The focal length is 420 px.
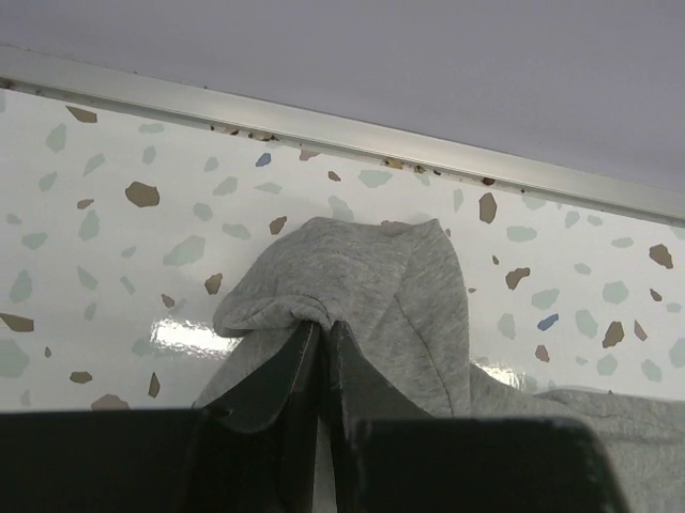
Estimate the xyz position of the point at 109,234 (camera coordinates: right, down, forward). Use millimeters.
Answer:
(-131, -14, 226)

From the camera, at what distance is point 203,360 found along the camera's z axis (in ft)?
0.726

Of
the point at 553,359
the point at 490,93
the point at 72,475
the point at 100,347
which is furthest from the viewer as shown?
the point at 490,93

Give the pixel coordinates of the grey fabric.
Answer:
[321,299]

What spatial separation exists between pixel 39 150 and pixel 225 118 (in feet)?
0.337

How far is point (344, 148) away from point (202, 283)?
12.1 centimetres

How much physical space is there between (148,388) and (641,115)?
0.357m

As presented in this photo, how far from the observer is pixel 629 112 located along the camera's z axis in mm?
285

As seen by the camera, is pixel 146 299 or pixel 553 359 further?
pixel 553 359

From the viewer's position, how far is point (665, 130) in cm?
29.0

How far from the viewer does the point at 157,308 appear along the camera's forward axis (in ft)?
0.731

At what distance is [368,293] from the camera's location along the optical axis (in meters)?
0.216

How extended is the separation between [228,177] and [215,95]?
5.6 centimetres

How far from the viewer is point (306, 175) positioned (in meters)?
0.250

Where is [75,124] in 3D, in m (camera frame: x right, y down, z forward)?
(-0.155, -0.077, 0.233)

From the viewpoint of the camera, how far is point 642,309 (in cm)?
27.0

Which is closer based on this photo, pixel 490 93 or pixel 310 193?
pixel 310 193

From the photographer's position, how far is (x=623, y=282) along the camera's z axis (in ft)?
0.891
